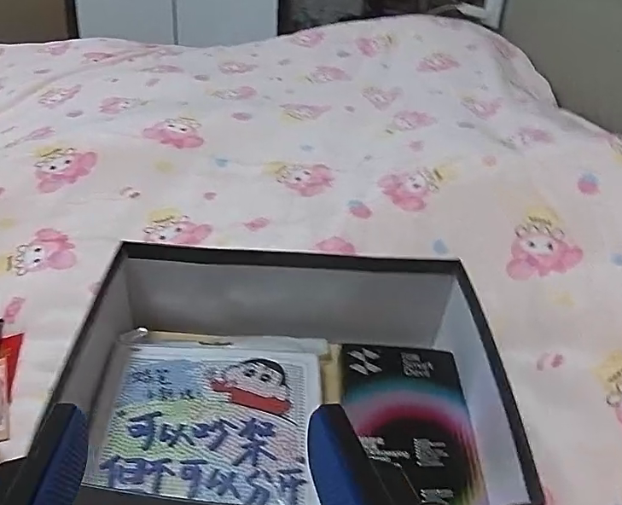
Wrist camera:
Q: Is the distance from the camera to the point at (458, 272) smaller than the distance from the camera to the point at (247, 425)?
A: no
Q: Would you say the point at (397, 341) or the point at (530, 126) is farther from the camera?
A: the point at (530, 126)
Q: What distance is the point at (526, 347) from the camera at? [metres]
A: 0.46 m
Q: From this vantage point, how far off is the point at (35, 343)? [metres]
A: 0.44 m
